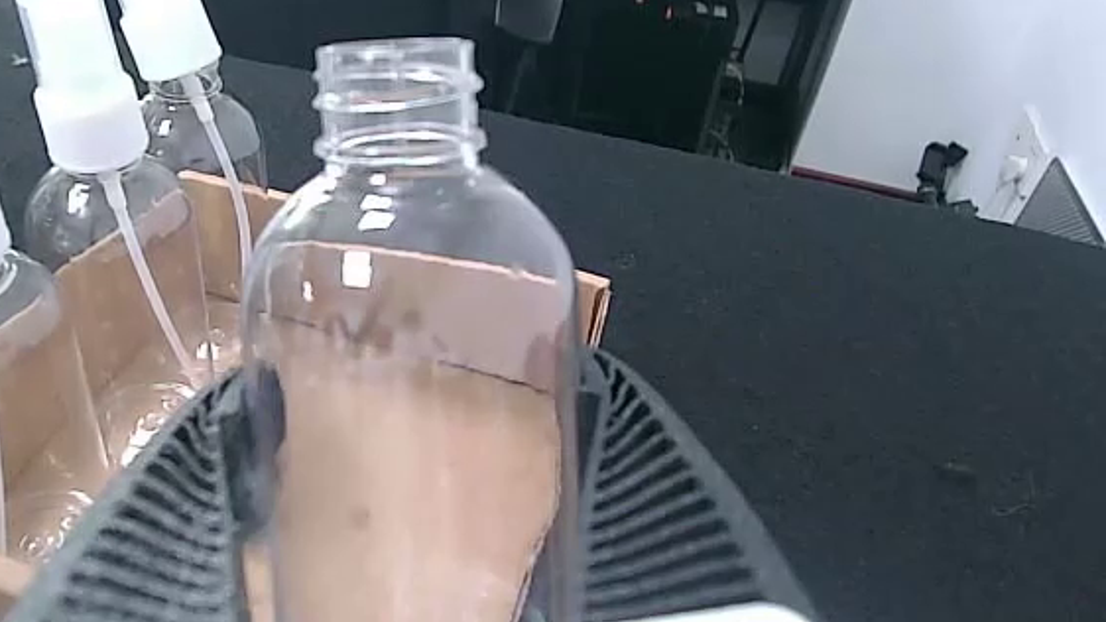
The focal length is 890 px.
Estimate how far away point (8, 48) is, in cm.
49.5
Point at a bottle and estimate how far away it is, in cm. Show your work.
Pixel: (408, 321)
Edges: (245, 374), (576, 370)
Apparent size = √((576 − 245)² + (374 − 370)²) = 331 px
Actual size ≈ 4.3 cm
Depth = focal length × actual size ÷ apparent size = 890 × 4.3 ÷ 331 = 11.6 cm
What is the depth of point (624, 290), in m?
0.35
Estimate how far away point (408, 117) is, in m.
0.11
